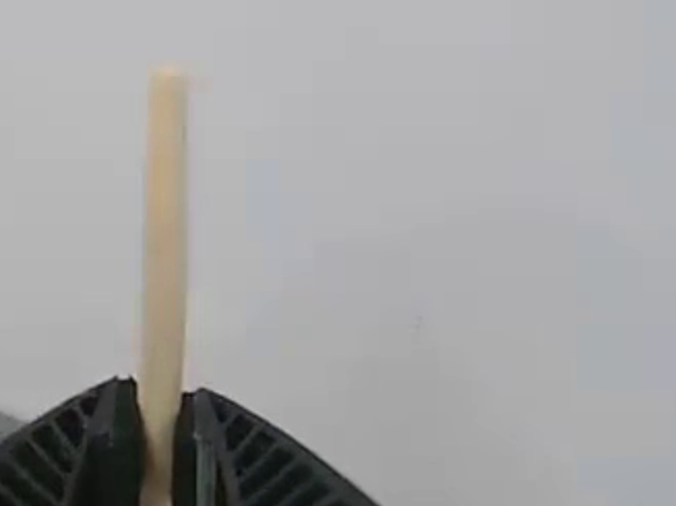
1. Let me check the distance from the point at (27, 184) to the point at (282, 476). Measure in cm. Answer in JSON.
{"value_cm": 36.0}
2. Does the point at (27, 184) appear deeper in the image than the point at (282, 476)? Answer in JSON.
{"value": true}
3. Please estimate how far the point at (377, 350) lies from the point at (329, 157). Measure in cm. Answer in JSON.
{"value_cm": 10.5}
